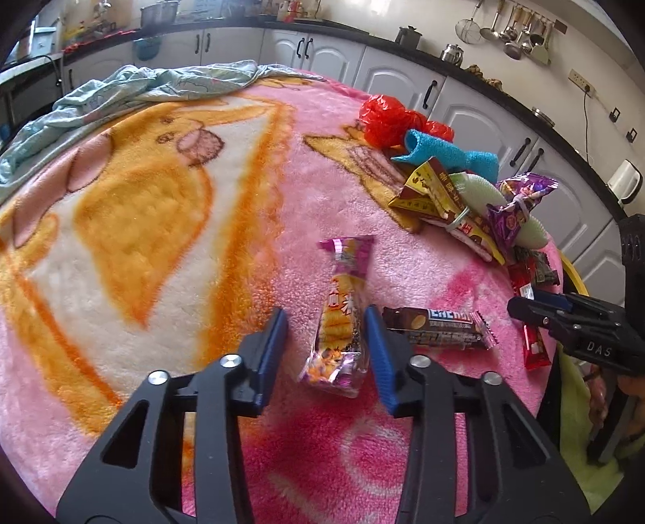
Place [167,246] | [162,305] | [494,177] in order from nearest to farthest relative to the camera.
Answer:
[162,305] < [167,246] < [494,177]

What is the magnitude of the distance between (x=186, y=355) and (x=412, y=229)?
0.597 ft

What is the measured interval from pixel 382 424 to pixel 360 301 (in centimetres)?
6.4

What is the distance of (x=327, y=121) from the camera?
0.303m

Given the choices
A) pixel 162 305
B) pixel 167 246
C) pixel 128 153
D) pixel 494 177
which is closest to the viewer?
pixel 162 305

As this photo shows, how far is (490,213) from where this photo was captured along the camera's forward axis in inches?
6.80

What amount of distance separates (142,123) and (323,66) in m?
1.144

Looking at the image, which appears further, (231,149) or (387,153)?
(387,153)

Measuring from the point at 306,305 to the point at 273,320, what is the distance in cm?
2.7

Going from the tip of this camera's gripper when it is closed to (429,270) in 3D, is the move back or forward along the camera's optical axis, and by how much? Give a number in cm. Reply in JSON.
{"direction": "forward", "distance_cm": 4.0}

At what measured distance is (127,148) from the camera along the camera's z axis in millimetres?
184

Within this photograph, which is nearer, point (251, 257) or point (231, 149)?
point (251, 257)

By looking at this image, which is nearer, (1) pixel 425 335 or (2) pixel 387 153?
(1) pixel 425 335

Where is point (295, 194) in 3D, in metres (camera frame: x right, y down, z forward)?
(-0.020, -0.047, 0.186)

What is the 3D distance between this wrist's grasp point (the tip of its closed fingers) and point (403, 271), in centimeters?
6.8

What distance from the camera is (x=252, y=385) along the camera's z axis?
7.1 centimetres

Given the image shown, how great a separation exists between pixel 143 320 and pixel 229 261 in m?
0.060

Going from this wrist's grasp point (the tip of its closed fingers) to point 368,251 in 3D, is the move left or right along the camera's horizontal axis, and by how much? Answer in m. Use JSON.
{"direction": "right", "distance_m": 0.025}

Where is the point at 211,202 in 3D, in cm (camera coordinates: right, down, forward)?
(-7.9, -3.8, 16.1)

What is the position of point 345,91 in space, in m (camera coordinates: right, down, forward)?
(0.049, -0.348, 0.440)

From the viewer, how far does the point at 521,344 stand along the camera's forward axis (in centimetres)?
14.5

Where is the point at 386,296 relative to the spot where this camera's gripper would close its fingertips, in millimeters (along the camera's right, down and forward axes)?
(40, -11, 16)

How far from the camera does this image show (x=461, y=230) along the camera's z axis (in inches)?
7.40

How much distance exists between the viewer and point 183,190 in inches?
6.43

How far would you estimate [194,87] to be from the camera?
0.280 meters

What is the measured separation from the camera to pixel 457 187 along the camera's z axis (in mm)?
184

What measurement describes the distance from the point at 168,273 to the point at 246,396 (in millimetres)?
90
